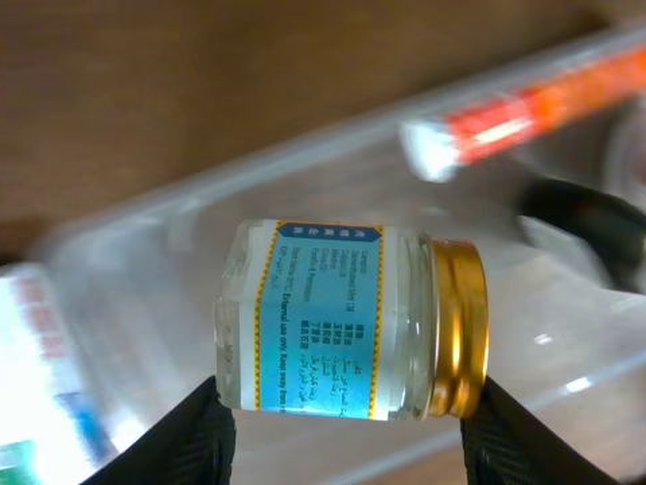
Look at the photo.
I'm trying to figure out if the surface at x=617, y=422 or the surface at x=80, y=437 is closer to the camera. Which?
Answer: The surface at x=80, y=437 is nearer the lens.
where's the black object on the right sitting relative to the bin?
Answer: The black object is inside the translucent bin.
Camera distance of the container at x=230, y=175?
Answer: Around 9.3 in.
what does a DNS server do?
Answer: Translates domain names into IP addresses.
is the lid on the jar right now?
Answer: Yes, it's on.
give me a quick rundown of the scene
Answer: A gripper is holding a small glass jar with a blue label and a gold lid above a translucent bin. A red-orange tube and a black object are blurry on the right, and a white item with colored print is at the lower left. The surface behind the bin is brown.
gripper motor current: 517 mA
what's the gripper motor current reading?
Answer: The gripper motor current is 517 mA.
